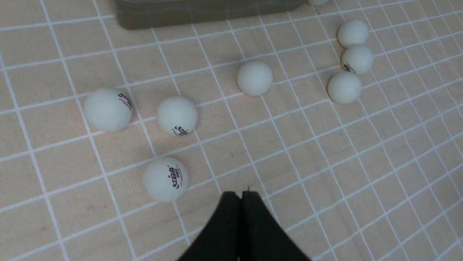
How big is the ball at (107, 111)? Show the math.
Actual span ≈ 3.8 cm
Edges: (107, 87), (107, 131)
Apparent span = 131 - 87 = 44 px
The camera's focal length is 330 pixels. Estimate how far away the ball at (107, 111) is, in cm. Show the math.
Depth = focal length * actual span / apparent span = 330 * 3.8 / 44 = 28.5 cm
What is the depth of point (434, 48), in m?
0.568
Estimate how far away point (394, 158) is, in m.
0.449
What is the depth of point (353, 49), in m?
0.458
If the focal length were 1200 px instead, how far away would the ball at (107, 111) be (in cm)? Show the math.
Depth = focal length * actual span / apparent span = 1200 * 3.8 / 44 = 103.6 cm
